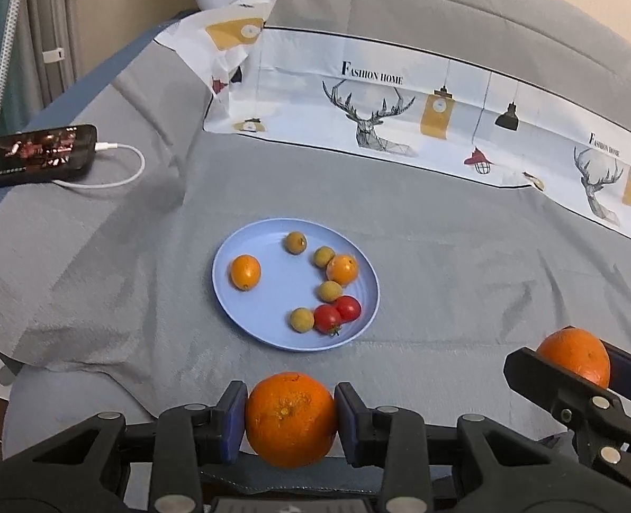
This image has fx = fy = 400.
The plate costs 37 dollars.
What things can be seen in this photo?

plate, small round fruits, oranges, phone, white cable, grey cloth, printed white cloth, black grippers

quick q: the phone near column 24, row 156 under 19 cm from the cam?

no

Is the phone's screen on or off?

on, showing a picture

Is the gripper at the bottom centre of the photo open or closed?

It is partly open, with its jaws on either side of an orange.

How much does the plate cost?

The plate costs 37 dollars.

